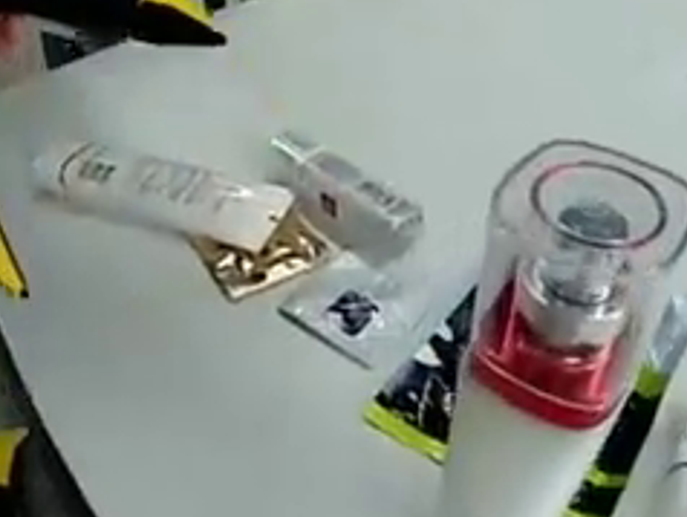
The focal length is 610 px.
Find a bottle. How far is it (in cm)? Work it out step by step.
Position in the image: (370, 220)
Edges: (321, 227), (358, 168)
Span in pixels = sqrt((358 - 321)^2 + (227 - 168)^2) = 70 px
Actual span ≈ 4.1 cm
Distance from the camera = focal length * actual span / span in pixels = 610 * 4.1 / 70 = 35.7 cm
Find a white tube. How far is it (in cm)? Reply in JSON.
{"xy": [125, 186], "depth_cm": 35.5}
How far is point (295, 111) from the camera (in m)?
0.48
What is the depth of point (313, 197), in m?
0.37
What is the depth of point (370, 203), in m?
0.34
